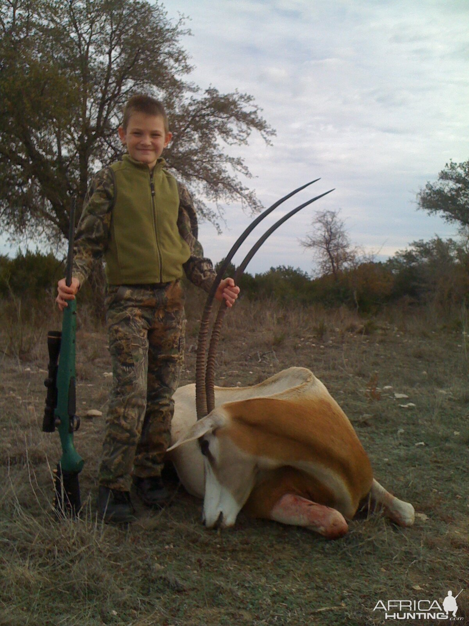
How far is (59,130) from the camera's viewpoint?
8602mm

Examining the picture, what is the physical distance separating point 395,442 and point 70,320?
2.31m

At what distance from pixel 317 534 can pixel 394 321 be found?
8.66m

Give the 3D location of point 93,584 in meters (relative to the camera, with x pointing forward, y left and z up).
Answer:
(1.86, 0.45, -0.88)

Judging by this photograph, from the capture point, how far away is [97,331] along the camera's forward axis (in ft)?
26.7

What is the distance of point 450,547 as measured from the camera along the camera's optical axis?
7.52 ft

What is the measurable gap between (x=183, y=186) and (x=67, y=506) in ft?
5.36

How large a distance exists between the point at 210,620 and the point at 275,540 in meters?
0.60

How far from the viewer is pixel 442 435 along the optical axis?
3.82 m

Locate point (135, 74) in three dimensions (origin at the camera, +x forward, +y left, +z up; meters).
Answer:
(9.59, 1.65, 3.97)

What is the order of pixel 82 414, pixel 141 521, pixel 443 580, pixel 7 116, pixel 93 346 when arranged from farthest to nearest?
pixel 7 116 > pixel 93 346 > pixel 82 414 > pixel 141 521 > pixel 443 580

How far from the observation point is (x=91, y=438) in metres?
3.59

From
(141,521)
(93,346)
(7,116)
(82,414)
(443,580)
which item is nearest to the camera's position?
(443,580)

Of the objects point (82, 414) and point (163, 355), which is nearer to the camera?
point (163, 355)

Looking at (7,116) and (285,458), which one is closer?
(285,458)

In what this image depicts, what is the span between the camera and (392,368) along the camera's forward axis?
624cm

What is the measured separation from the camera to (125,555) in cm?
211

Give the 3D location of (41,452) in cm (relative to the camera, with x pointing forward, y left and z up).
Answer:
(320, 107, -77)

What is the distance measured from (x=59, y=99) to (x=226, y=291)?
6.72 m

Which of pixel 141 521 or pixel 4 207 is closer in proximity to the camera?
pixel 141 521

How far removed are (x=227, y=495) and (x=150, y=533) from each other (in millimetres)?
371

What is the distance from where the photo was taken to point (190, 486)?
9.01 feet

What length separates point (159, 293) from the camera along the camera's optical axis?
8.71 feet
